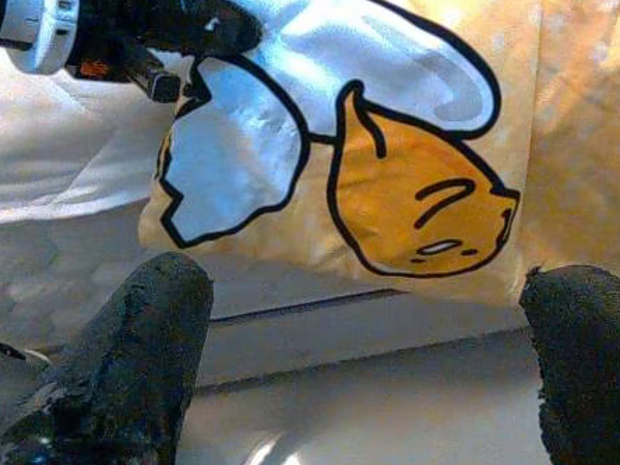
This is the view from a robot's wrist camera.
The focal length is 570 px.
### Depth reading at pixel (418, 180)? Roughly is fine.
It's roughly 35 cm from the lens.

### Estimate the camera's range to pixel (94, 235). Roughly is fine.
Its depth is about 40 cm.

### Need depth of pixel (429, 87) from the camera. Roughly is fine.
The depth is 31 cm.

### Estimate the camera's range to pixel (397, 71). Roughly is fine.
Depth: 31 cm.

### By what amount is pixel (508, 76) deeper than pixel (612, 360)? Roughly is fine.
Around 24 cm deeper.

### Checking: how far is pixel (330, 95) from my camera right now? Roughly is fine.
Depth: 32 cm.

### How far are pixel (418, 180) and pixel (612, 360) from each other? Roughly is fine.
That's roughly 28 cm.

